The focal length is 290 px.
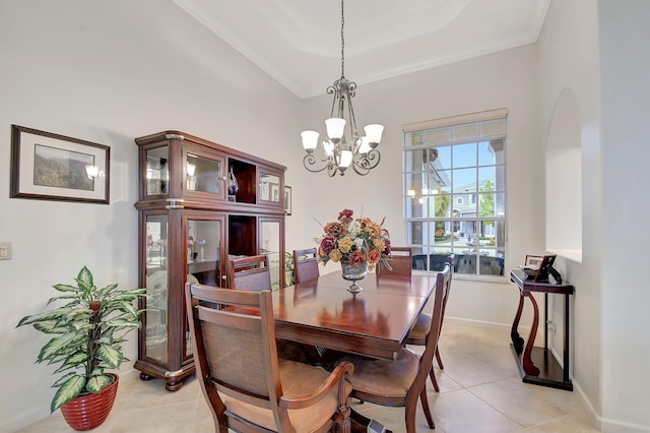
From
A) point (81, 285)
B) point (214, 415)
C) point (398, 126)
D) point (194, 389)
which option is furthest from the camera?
point (398, 126)

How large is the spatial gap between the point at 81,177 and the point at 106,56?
101 centimetres

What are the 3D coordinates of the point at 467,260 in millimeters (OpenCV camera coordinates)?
(1861, 576, 3768)

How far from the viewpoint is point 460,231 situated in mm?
3836

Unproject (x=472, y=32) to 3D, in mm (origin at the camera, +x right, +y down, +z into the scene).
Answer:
(1722, -2148, 3367)

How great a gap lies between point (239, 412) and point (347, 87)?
93.6 inches

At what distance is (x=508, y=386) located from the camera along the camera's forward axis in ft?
7.53

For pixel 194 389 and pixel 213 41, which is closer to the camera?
pixel 194 389

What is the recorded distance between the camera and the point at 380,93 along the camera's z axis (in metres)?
4.27

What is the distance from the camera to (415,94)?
13.2 ft

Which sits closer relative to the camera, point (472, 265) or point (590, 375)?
point (590, 375)

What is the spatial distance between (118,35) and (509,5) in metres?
3.72

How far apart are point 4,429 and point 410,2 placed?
478 centimetres

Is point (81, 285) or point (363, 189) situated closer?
point (81, 285)

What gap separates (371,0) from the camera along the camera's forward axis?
3041 millimetres

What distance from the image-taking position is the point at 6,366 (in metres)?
1.80

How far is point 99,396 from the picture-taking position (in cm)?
182

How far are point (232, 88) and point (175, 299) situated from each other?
2.56m

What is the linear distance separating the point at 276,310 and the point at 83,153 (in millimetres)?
1896

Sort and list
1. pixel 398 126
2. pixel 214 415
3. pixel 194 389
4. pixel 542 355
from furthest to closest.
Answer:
pixel 398 126 → pixel 542 355 → pixel 194 389 → pixel 214 415

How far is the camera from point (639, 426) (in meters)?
1.73

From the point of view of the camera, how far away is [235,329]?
1104 millimetres

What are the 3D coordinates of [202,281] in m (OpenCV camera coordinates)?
(-1.10, 0.58, 2.60)
